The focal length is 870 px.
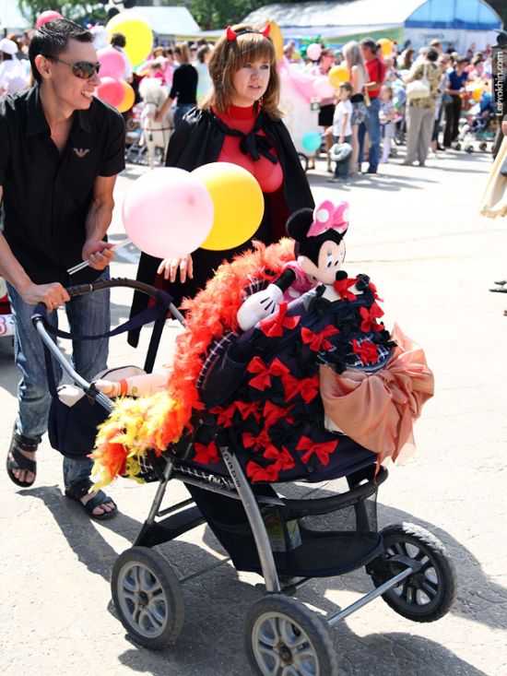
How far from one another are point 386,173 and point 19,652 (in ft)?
40.9

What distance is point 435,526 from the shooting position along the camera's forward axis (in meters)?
3.64

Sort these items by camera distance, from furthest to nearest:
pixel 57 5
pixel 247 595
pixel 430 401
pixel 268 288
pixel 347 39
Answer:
1. pixel 57 5
2. pixel 347 39
3. pixel 430 401
4. pixel 247 595
5. pixel 268 288

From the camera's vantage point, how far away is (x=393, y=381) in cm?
258

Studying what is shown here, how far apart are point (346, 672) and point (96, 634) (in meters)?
0.86

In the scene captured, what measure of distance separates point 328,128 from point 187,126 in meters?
10.7

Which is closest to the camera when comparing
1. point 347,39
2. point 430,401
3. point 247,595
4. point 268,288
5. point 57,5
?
point 268,288

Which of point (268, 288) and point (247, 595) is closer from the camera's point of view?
point (268, 288)

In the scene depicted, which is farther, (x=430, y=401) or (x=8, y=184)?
(x=430, y=401)

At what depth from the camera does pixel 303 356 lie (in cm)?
247

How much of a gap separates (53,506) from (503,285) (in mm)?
4725

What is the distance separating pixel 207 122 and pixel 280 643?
86.5 inches

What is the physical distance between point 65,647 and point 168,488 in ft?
3.98

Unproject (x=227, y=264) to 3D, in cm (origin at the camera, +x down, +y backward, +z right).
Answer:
(-23, -269, -8)

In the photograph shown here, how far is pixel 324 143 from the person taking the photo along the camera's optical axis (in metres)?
16.1

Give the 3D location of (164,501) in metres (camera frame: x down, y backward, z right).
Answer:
(0.73, -3.88, -0.40)

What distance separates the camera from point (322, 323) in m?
2.53

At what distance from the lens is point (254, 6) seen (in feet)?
155

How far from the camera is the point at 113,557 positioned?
343cm

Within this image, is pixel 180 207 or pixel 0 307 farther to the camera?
pixel 0 307

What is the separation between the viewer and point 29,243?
3490 mm

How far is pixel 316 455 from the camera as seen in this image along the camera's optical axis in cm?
249

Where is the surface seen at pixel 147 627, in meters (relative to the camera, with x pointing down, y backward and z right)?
(0.95, -2.87, -0.35)
